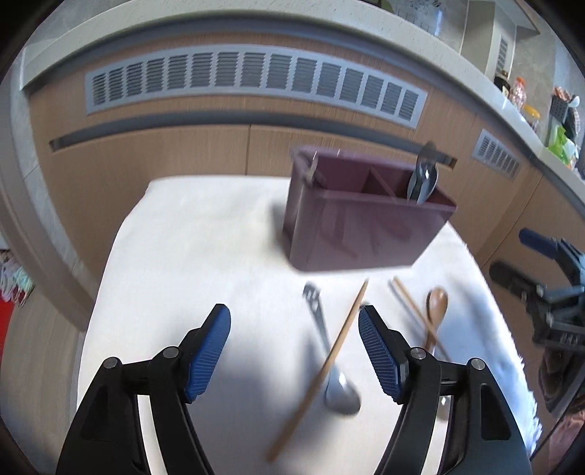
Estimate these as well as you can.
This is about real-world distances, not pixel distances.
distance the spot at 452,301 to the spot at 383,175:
187 mm
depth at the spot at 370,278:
247 mm
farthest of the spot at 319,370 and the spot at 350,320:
the spot at 350,320
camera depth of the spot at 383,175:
243 mm
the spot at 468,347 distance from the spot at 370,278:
159 mm
